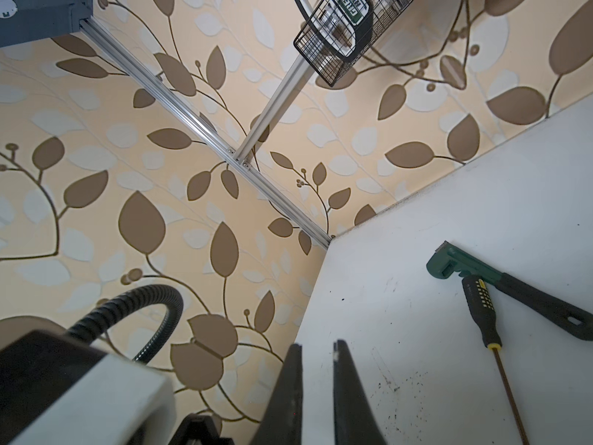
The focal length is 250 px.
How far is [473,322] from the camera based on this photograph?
1.052 feet

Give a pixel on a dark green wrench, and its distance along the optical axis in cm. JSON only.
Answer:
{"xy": [510, 284], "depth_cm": 29.5}

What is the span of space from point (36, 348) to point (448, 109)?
0.64 metres

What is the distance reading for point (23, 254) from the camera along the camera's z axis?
516 mm

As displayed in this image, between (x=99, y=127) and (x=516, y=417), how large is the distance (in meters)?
0.93

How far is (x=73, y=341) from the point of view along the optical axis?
78 millimetres

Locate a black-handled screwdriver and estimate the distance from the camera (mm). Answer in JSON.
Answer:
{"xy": [479, 305], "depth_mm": 302}

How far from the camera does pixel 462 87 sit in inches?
18.53

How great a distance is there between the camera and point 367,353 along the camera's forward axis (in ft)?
1.44

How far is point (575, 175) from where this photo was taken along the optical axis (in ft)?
1.05

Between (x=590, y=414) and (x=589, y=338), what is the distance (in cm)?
6.1

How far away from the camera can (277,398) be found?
6.8 centimetres

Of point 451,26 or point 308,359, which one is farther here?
point 308,359

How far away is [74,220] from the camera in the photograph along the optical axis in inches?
22.59

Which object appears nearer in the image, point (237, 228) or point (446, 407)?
point (446, 407)

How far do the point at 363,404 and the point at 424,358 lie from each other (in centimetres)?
35.5

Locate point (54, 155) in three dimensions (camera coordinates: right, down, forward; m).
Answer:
(-0.533, -0.140, 0.597)

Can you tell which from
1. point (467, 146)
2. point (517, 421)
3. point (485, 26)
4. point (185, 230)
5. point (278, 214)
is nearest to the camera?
point (517, 421)

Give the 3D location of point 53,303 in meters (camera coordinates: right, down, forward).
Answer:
(-0.454, 0.141, 0.513)
